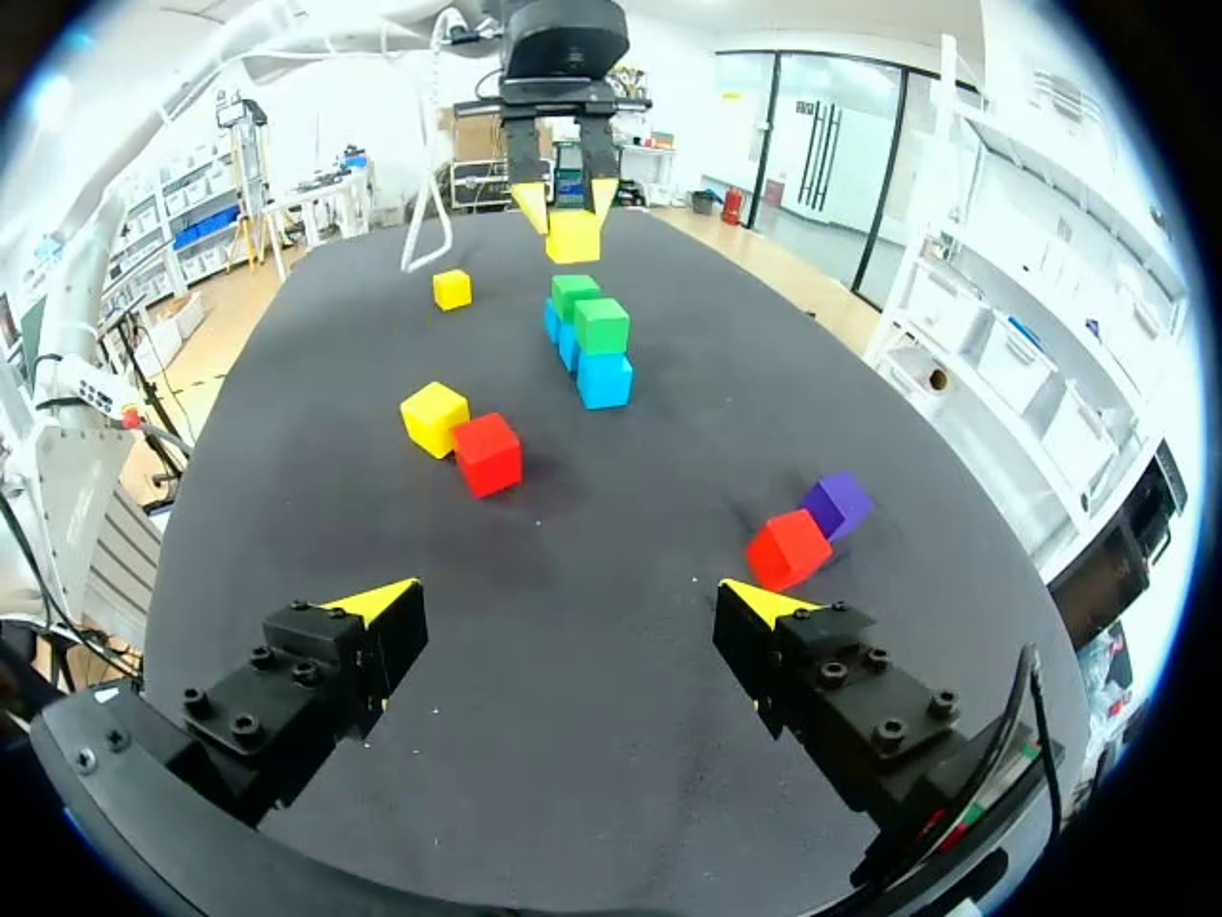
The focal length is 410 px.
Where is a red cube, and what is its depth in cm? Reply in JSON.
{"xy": [485, 444], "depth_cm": 20.6}
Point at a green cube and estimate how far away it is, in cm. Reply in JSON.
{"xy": [604, 323], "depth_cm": 25.0}
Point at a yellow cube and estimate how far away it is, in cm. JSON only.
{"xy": [434, 409], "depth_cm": 22.2}
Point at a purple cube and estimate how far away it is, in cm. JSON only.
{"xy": [837, 501], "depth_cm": 19.4}
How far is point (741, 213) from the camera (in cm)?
342.0
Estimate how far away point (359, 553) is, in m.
0.185
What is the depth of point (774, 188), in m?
3.019
